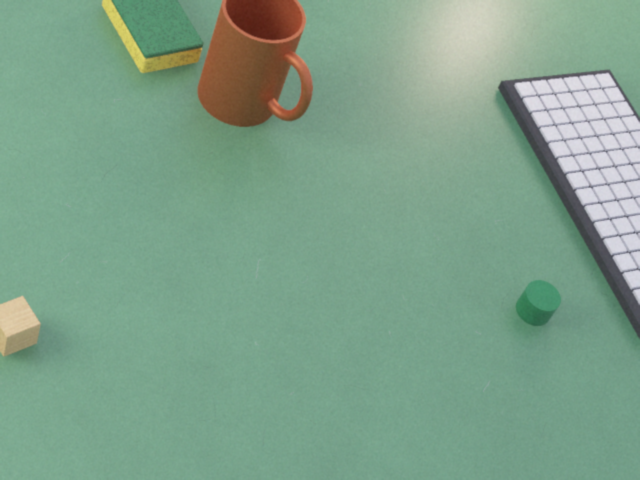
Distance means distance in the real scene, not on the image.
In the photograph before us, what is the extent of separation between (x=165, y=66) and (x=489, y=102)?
318 millimetres

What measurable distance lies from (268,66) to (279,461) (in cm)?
34.3

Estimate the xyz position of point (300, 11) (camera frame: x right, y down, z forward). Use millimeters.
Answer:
(-17, -196, 1185)

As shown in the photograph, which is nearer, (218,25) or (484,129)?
(218,25)

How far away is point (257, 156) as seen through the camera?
3.989ft

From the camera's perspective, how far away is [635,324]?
1.206 m

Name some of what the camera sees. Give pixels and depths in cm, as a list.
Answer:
- cylinder (538, 303): 116.8 cm

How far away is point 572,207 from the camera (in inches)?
49.85

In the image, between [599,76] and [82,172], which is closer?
[82,172]

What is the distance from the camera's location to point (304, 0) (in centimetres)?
135.6

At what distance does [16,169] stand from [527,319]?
447 millimetres

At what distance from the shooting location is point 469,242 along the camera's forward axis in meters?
1.222

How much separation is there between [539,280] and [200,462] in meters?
0.347

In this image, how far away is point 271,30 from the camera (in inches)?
48.36

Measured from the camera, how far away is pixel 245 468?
102.6 cm

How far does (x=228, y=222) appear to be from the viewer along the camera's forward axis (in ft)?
3.814

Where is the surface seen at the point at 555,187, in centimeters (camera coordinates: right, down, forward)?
(21.9, -4.9, 128.6)

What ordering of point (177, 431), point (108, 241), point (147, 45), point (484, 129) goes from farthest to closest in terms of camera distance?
1. point (484, 129)
2. point (147, 45)
3. point (108, 241)
4. point (177, 431)
